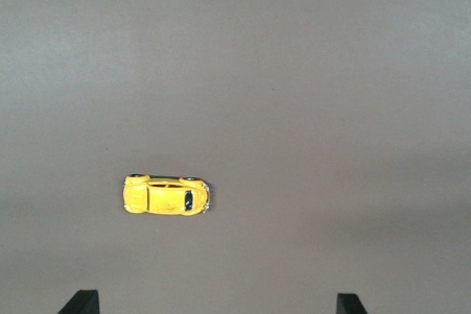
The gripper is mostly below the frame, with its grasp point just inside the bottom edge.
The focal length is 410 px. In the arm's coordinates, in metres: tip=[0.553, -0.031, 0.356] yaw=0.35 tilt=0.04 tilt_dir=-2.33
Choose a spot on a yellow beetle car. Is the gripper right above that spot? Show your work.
Yellow beetle car: at (146, 194)
Where the gripper would land: (246, 164)
Error right in the picture ≈ -0.122 m
Error up in the picture ≈ -0.033 m
Picture right, in the arm's axes = (cos(yaw), sin(yaw)) = (cos(0.35), sin(0.35)) = (0.939, 0.343)
Picture up, in the arm's axes = (-sin(yaw), cos(yaw)) = (-0.343, 0.939)
Move = error right × picture right + error up × picture up = -0.122 × (0.939, 0.343) + (-0.033) × (-0.343, 0.939) = (-0.103, -0.073) m
Target = tip + move = (0.553, -0.031) + (-0.103, -0.073) = (0.450, -0.104) m
Length of the move = √((-0.103)² + (-0.073)²) = 0.126 m
Lined up (within 0.02 m)? 0.126 ≥ 0.02, so no
